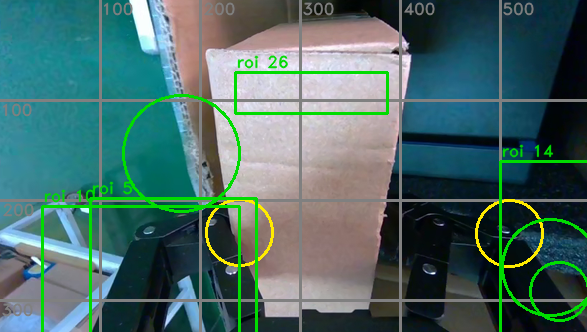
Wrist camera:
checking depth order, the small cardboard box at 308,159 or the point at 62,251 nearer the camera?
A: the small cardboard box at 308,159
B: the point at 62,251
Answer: A
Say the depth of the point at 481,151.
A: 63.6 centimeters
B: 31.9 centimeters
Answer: B
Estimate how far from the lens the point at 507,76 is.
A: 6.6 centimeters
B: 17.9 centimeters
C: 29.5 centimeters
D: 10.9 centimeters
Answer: C
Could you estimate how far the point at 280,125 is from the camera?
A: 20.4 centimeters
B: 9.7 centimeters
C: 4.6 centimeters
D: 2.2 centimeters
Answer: B
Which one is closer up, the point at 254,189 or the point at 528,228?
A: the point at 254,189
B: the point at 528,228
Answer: A
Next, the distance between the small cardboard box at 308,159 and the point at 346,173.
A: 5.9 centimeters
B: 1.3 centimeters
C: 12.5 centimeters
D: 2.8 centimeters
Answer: B
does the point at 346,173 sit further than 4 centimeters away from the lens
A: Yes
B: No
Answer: A
